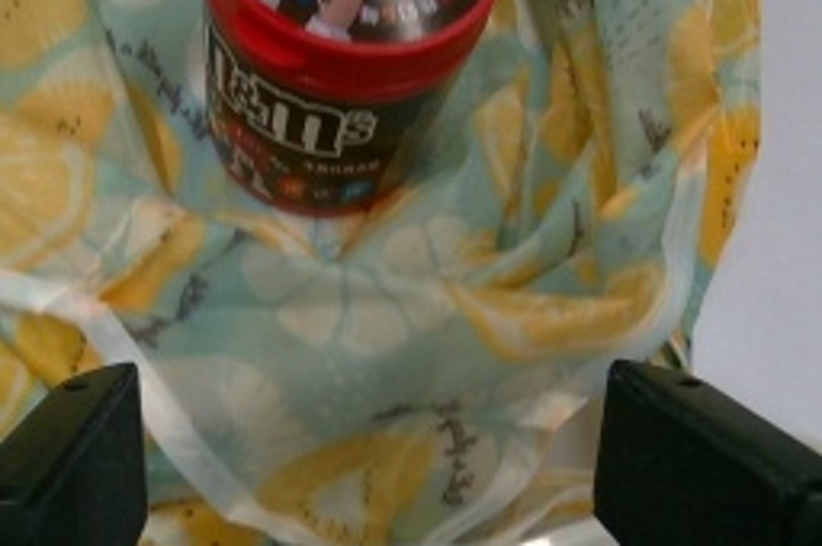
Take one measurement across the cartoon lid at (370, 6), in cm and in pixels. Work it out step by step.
Actual size ≈ 4.1 cm
Edge pixels: (268, 6), (473, 6)
Size in pixels = 473 - 268 = 205 px
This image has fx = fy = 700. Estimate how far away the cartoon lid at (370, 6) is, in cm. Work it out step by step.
Distance = focal length × actual size / size in pixels = 700 × 4.1 / 205 = 14.0 cm
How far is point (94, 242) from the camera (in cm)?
14.4
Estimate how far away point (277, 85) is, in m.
0.149
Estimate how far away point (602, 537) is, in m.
0.193
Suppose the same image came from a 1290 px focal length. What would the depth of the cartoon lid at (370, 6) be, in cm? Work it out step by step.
Distance = focal length × actual size / size in pixels = 1290 × 4.1 / 205 = 25.8 cm
